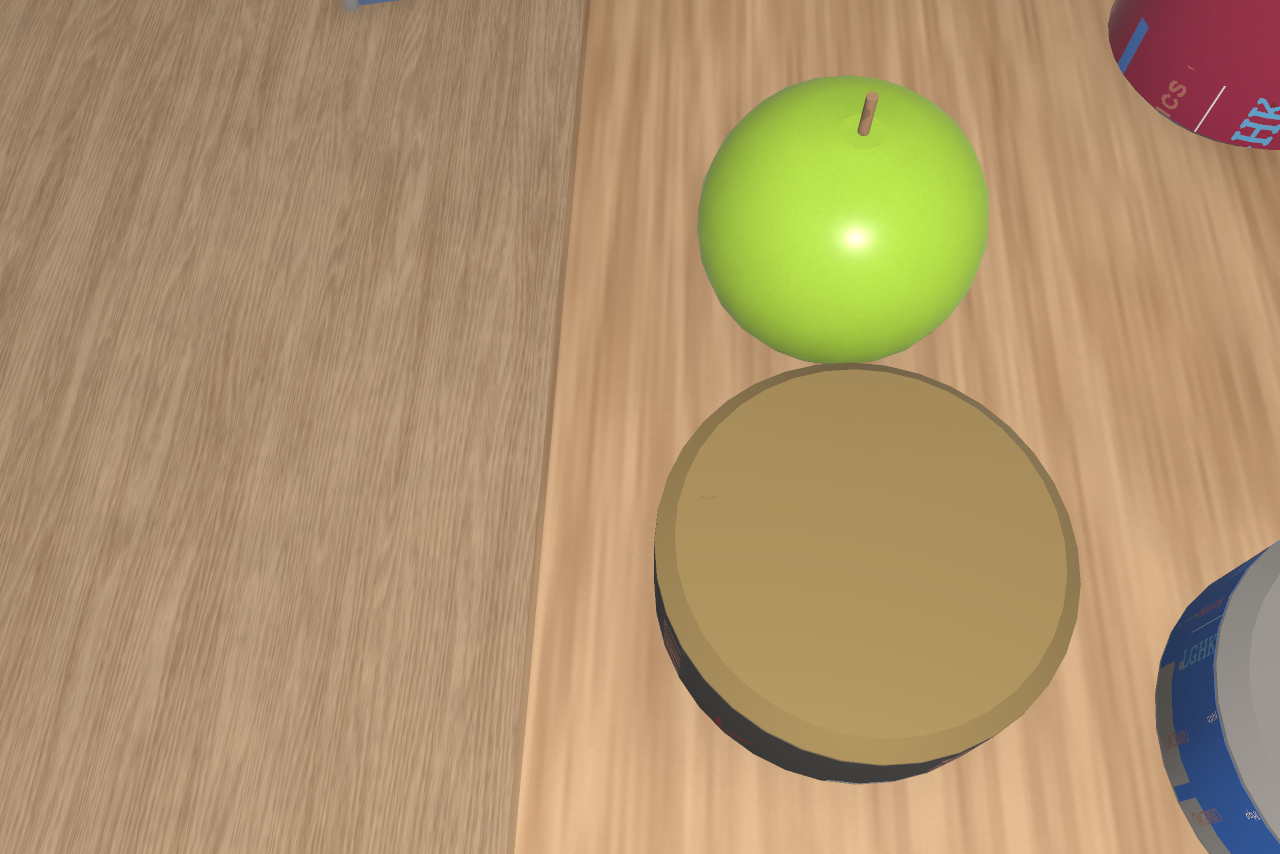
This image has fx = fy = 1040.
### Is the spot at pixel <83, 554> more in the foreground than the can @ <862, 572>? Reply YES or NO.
NO

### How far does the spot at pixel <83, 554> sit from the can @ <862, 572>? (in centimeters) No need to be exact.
106 centimetres

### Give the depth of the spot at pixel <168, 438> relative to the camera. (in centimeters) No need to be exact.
112 centimetres

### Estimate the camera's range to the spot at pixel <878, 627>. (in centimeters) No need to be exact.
20 centimetres

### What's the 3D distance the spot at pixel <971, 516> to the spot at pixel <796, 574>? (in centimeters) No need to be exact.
4 centimetres

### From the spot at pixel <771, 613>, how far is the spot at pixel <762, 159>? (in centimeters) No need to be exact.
10 centimetres

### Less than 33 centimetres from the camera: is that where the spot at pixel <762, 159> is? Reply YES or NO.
YES

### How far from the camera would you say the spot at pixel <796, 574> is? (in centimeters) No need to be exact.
20 centimetres

